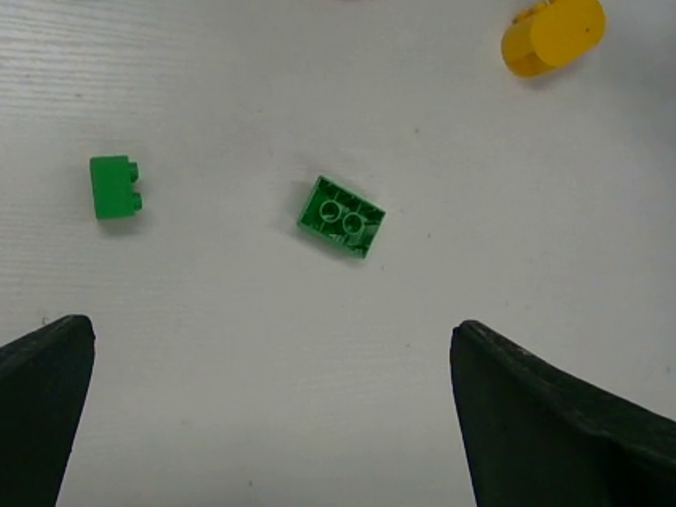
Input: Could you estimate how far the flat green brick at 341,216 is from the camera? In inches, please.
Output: Depth: 14.8 in.
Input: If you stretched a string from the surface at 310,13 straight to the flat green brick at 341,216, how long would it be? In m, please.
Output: Roughly 0.125 m.
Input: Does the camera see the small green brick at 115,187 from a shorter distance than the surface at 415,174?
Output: Yes
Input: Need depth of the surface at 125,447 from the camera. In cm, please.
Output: The surface at 125,447 sits about 34.1 cm away.
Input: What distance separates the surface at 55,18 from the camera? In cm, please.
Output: I'd estimate 32.5 cm.
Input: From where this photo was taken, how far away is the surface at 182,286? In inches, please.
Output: It's 13.9 in away.
